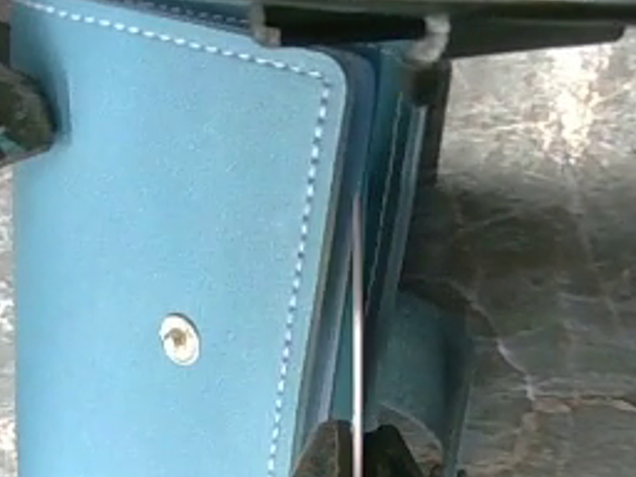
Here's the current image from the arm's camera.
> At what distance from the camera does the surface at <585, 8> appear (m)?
0.062 m.
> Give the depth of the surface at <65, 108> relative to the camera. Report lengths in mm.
172 mm.
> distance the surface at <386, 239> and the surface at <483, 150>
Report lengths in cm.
2.1 cm.
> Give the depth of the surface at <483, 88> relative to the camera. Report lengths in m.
0.151 m.
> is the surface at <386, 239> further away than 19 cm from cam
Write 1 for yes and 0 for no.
0
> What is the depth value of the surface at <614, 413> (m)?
0.149 m.
